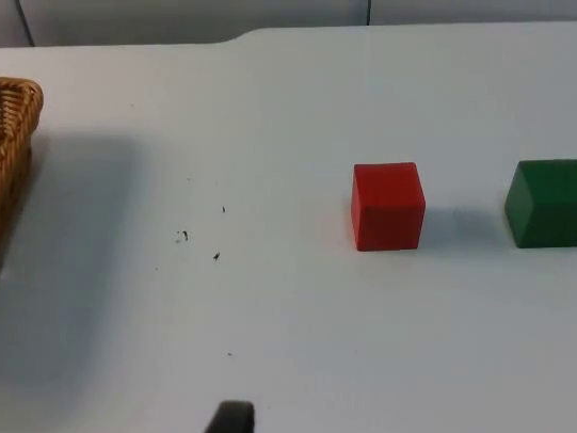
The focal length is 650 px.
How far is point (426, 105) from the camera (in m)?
0.650
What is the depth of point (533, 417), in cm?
42.4
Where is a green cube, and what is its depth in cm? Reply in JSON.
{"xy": [550, 202], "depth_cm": 48.3}
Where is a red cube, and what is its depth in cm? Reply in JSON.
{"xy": [387, 206], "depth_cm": 48.9}
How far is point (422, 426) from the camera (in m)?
0.423
